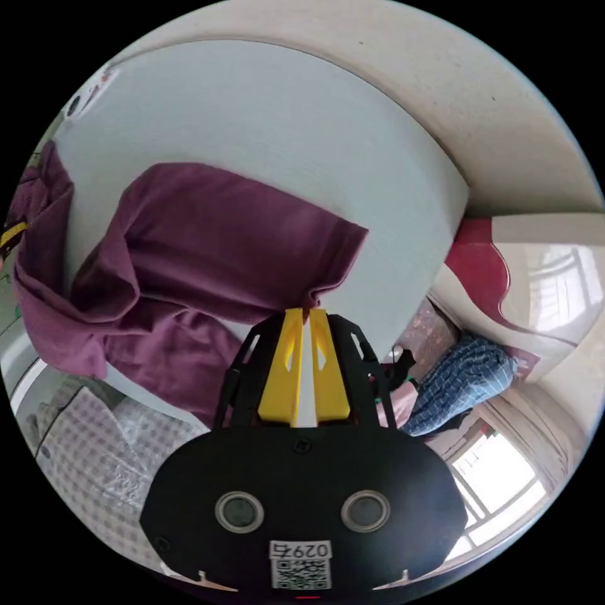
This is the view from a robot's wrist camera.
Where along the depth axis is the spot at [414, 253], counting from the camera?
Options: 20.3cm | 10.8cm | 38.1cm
20.3cm
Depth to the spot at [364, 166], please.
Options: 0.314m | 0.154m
0.154m
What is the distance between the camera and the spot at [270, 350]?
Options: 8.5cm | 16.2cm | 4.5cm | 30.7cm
8.5cm
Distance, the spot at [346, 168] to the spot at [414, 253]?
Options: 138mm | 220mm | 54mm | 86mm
138mm
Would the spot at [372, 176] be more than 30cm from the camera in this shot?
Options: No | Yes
No
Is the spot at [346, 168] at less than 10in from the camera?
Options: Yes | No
Yes
